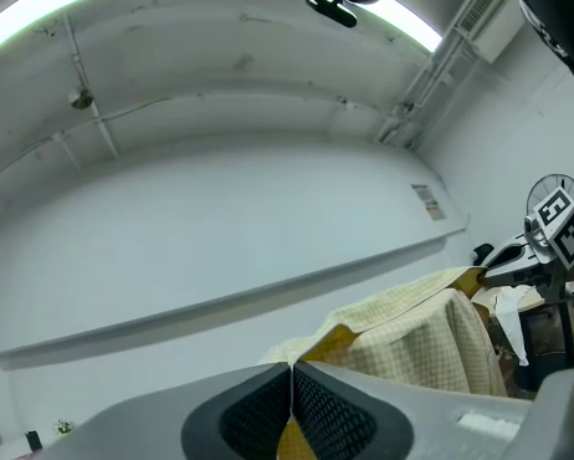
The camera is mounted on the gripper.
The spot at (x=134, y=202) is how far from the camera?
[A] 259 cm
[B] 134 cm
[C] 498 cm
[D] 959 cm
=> B
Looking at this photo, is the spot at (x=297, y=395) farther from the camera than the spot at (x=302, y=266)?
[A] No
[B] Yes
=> A
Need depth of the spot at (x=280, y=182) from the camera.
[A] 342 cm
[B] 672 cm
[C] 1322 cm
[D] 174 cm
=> D
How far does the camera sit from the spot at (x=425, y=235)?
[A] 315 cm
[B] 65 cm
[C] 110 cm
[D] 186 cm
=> D
